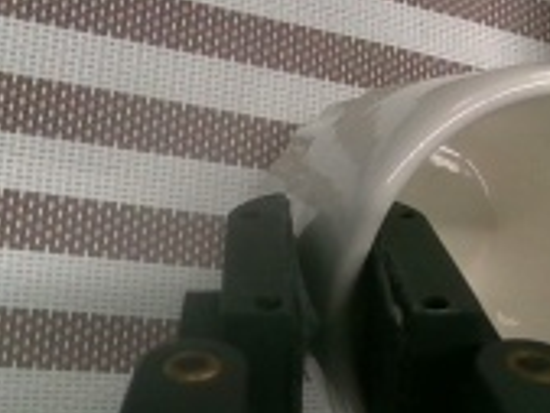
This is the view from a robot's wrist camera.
distance from camera to the striped mat @ x=213, y=30? Round it.
15 cm
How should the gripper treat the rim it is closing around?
Grip it gently but firmly and keep it level while lifting, since it may be breakable.
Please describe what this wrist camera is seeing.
Two black gripper fingers straddle the wall of a smooth, pale, round container, with one finger inside and one outside. The container sits at the right of the view on a woven surface with brown and white stripes.
Check if the point at x=102, y=50 is closer to camera than the point at x=281, y=320. Yes or no?
No
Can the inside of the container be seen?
Yes, part of it.
